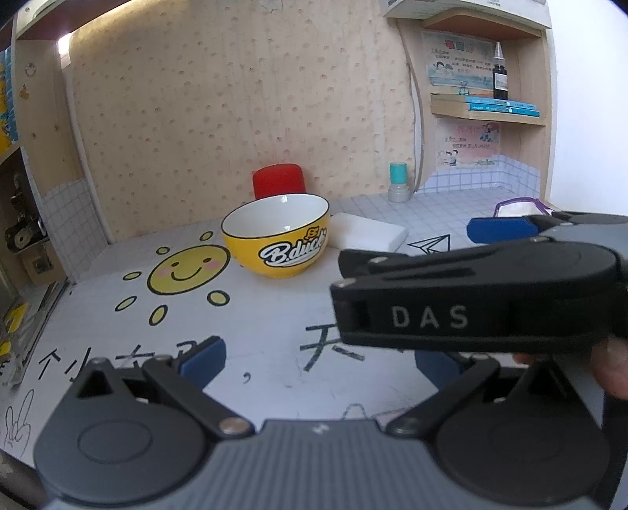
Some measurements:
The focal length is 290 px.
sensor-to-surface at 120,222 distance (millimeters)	459
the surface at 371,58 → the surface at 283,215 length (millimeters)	295
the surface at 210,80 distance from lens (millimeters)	352
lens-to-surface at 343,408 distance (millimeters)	175
